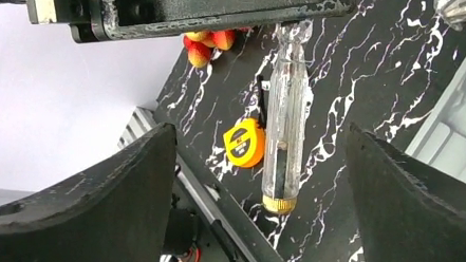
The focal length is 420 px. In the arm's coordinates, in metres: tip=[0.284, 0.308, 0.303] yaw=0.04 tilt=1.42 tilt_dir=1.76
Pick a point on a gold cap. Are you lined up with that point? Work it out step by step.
Gold cap: at (277, 205)
Going straight down, the gripper lands at: (271, 140)
Gap right in the picture ≈ -0.007 m
Gap up in the picture ≈ -0.021 m
Picture right, in the arm's axes = (cos(yaw), sin(yaw)) = (cos(0.04), sin(0.04)) = (0.999, 0.040)
Picture up, in the arm's axes = (-sin(yaw), cos(yaw)) = (-0.040, 0.999)
Move = gap right × picture right + gap up × picture up = -0.007 × (0.999, 0.040) + (-0.021) × (-0.040, 0.999) = (-0.006, -0.021) m
Target = tip + move = (0.284, 0.308) + (-0.006, -0.021) = (0.278, 0.287) m
Length of the move = √((-0.006)² + (-0.021)²) = 0.022 m
Lined up (within 0.02 m)? 0.022 ≥ 0.02, so no
